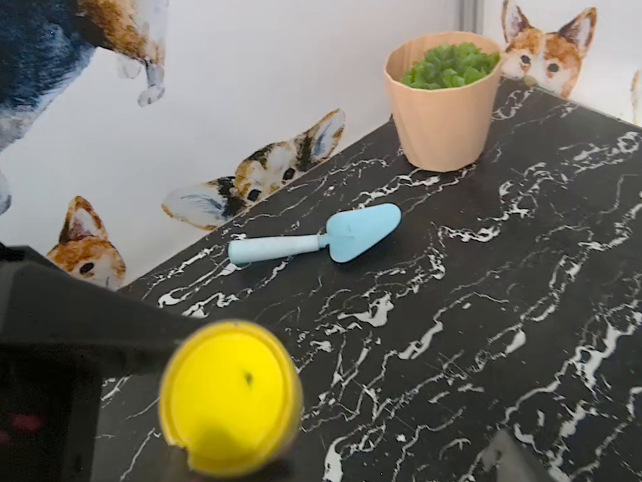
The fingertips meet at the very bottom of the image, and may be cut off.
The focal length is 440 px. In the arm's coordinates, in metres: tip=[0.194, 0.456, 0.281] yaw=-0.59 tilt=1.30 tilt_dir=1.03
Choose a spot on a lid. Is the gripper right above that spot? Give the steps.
Lid: pixel (229, 402)
Spot straight below the gripper: below the image
Gap right in the image ~ -0.025 m
Gap up in the image ~ 0.010 m
Image right, in the arm's axes = (cos(yaw), sin(yaw)) = (cos(-0.59), sin(-0.59)) = (0.831, -0.556)
Image up, in the arm's axes = (-sin(yaw), cos(yaw)) = (0.556, 0.831)
Move = gap right * image right + gap up * image up = -0.025 * (0.831, -0.556) + 0.010 * (0.556, 0.831) = (-0.015, 0.022) m
Target = tip + move = (0.194, 0.456) + (-0.015, 0.022) = (0.179, 0.478) m
Distance to move = sqrt((-0.015)**2 + 0.022**2) = 0.027 m
Lined up (within 0.02 m)? 0.027 >= 0.02, so no
